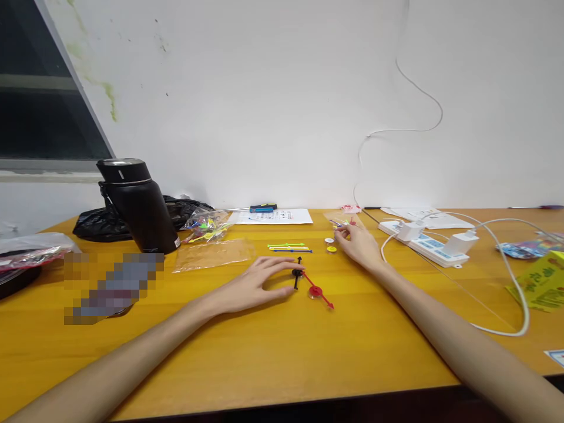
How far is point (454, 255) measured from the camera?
431 mm

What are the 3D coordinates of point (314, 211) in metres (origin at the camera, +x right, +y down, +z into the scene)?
(0.122, 0.000, 0.689)

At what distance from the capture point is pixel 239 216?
644mm

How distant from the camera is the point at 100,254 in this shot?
0.432 meters

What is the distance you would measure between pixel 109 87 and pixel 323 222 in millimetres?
749

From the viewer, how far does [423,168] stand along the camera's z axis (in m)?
0.642

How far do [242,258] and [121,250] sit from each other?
312 mm

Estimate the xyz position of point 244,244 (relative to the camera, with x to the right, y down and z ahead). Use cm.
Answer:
(-9.7, 11.3, 48.0)

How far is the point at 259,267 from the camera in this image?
1.155 ft

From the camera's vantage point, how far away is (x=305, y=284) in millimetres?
358

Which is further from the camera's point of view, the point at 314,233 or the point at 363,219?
the point at 363,219

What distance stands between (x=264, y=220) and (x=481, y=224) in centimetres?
54.0

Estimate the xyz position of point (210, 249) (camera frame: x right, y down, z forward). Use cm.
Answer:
(-17.4, 12.4, 45.7)

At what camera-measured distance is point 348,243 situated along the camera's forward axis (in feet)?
1.364

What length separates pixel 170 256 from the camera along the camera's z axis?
1.418 ft

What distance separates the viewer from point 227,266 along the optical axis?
400mm

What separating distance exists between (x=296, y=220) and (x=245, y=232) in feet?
0.578

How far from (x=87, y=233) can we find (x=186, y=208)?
23.9 cm

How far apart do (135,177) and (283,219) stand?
41.0 centimetres
